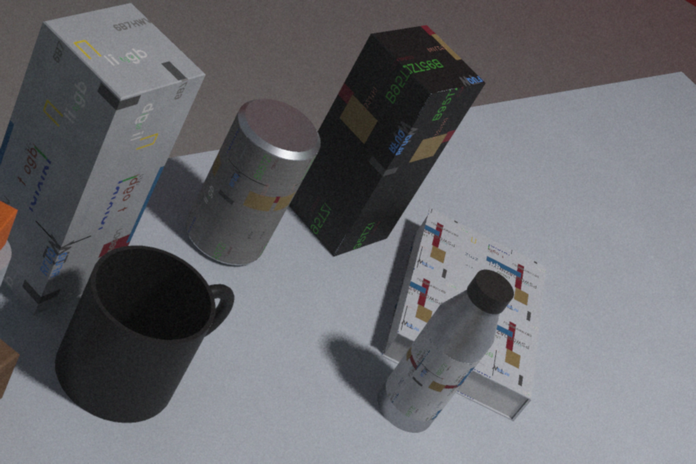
Compared with the mug at pixel (124, 357), is the box at pixel (383, 136) closer to the camera?
no
So how far away from us is the book at pixel (449, 274) in this picture? In cm, please. Round it.
101
Measure the spot at (88, 259) to the box at pixel (383, 136), straight line. In cm, please. Round it.
25
